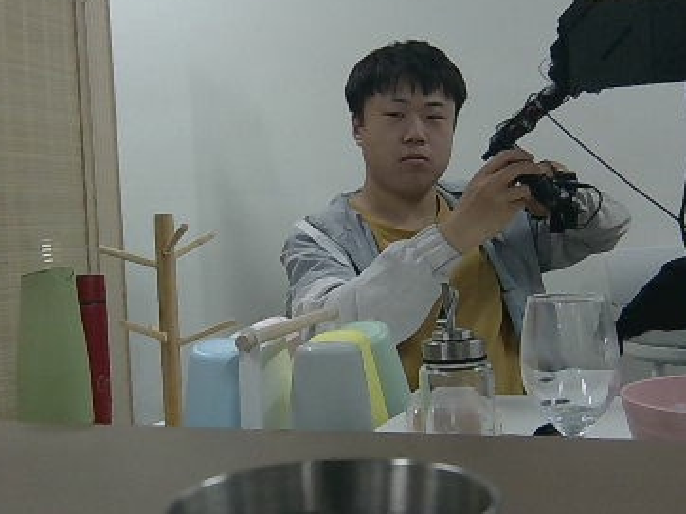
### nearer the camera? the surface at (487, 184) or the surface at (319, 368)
surface at (319, 368)

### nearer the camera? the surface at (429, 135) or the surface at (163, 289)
surface at (163, 289)

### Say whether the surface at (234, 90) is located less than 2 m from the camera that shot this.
No

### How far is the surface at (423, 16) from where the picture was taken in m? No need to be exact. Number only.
2.5

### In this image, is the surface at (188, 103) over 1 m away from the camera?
Yes

